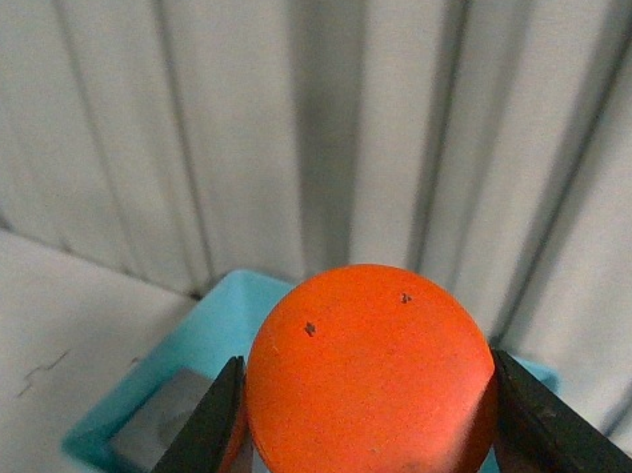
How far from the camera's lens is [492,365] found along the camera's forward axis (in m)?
0.09

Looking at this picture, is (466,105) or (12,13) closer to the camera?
(466,105)

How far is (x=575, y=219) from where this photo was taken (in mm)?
370

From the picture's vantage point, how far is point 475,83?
348mm

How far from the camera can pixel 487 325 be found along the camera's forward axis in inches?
18.12

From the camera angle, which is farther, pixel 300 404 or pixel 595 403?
pixel 595 403

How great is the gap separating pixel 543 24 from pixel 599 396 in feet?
1.06

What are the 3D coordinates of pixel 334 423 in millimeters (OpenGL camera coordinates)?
(3, -30, -86)

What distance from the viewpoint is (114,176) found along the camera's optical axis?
1.818 feet

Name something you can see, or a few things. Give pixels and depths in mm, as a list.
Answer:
- orange cylinder [371, 395]: 87 mm

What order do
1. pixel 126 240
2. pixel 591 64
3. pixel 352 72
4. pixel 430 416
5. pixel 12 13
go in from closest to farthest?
pixel 430 416, pixel 591 64, pixel 352 72, pixel 12 13, pixel 126 240

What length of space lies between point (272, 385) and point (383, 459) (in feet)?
0.07

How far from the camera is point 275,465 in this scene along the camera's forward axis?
8.6 centimetres

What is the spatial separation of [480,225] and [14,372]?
0.49 metres

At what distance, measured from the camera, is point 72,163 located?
571 millimetres

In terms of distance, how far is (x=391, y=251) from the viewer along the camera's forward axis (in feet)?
1.50

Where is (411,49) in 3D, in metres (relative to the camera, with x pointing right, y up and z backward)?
(0.063, 0.124, -0.355)

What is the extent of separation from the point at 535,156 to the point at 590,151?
0.108 ft
